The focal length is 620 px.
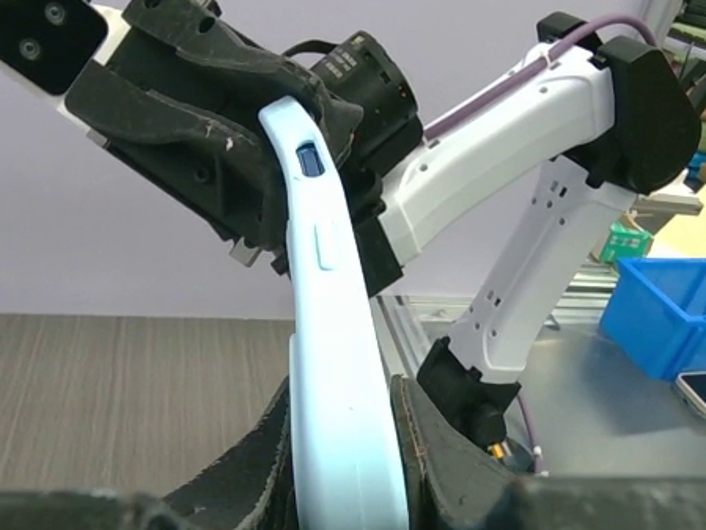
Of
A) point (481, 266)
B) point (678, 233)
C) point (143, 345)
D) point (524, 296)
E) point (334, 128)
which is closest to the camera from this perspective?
point (334, 128)

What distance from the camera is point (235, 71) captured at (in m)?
0.207

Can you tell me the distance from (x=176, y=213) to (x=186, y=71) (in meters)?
0.502

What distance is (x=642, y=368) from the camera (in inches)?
33.11

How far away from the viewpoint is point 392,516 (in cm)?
7.1

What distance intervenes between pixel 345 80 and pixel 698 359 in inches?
27.80

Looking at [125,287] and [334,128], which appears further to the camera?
[125,287]

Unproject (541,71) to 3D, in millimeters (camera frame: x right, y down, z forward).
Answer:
(123, -125, 406)

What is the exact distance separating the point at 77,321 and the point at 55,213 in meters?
0.127

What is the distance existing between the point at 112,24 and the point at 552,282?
0.361 metres

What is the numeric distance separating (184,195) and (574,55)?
0.922 feet

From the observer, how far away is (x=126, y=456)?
0.573 m

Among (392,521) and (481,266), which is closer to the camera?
(392,521)

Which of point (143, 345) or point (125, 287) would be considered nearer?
point (143, 345)

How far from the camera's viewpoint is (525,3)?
702mm

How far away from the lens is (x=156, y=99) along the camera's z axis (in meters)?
0.231

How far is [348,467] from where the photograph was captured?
0.241 ft

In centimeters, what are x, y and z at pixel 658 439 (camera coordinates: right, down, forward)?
(37.2, 21.2, 72.3)

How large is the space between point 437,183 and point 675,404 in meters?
0.598

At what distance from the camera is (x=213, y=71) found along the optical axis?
217mm

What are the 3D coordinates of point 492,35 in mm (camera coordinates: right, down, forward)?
(159, -260, 715)

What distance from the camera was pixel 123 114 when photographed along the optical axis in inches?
9.37

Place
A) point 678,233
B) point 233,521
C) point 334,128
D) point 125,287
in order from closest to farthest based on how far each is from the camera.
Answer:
point 233,521
point 334,128
point 125,287
point 678,233
